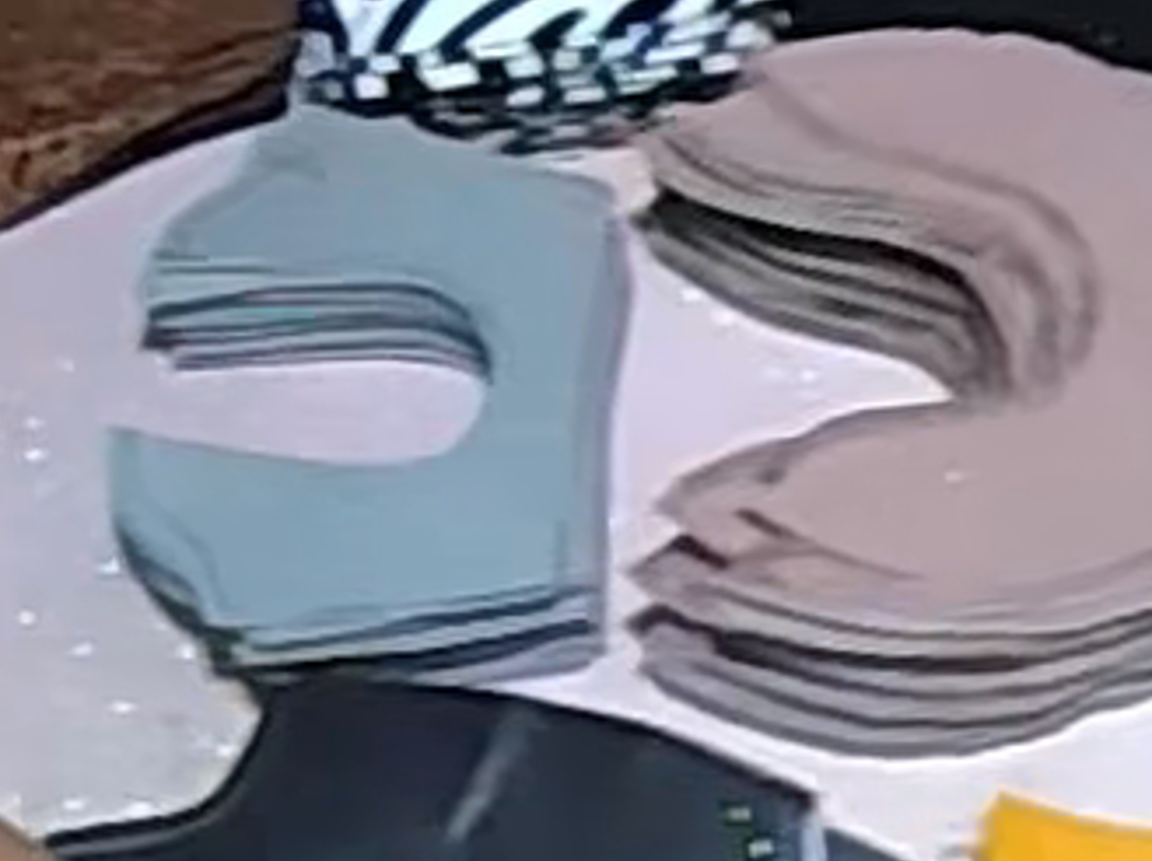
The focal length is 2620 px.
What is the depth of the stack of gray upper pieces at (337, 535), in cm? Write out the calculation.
Endpoints: (366, 118), (366, 667)
Physical size ≈ 14.1 cm
Size in pixels = 667 - 118 = 549 px
Distance from the camera = focal length · physical size / size in pixels = 2620 · 14.1 / 549 = 67.3 cm
